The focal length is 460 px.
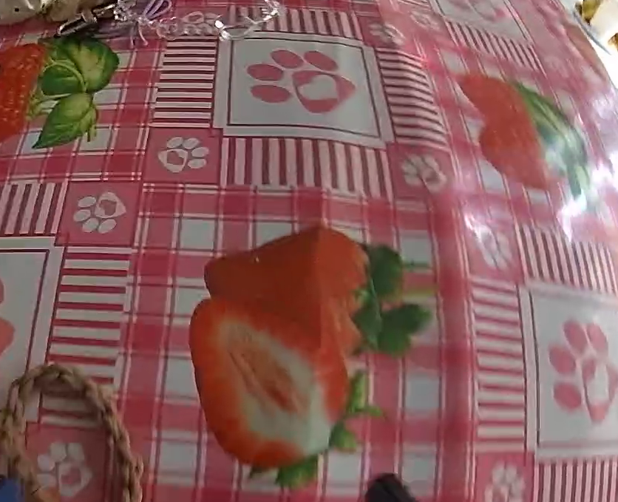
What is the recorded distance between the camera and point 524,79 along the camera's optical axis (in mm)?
242

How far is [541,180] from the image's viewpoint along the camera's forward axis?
8.11 inches

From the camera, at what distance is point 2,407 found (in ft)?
0.395

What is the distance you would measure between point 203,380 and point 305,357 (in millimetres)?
34

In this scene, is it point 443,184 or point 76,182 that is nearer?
point 76,182

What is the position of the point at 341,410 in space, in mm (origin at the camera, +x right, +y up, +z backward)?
(12, -51, -142)

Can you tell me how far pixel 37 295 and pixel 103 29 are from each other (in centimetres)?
14.7

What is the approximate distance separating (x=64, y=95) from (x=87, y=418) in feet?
0.477

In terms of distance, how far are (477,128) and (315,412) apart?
0.517 feet

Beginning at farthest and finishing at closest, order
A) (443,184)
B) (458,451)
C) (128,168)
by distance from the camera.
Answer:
(443,184), (128,168), (458,451)

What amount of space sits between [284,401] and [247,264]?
4.9 centimetres

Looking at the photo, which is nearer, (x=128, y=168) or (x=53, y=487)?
(x=53, y=487)

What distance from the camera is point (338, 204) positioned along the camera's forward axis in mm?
174

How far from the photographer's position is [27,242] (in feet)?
0.484

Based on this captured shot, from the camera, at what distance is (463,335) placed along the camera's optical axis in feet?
0.529

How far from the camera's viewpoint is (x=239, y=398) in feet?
0.452

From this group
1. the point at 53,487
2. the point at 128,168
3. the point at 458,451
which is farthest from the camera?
the point at 128,168

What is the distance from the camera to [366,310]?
15.8cm

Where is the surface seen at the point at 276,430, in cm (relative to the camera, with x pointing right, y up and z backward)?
(-0.9, -5.6, -13.5)

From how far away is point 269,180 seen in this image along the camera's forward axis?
174mm

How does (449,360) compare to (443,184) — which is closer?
(449,360)

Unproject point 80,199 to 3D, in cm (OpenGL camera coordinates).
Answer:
(-8.5, 2.3, -15.8)

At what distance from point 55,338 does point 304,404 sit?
87 mm
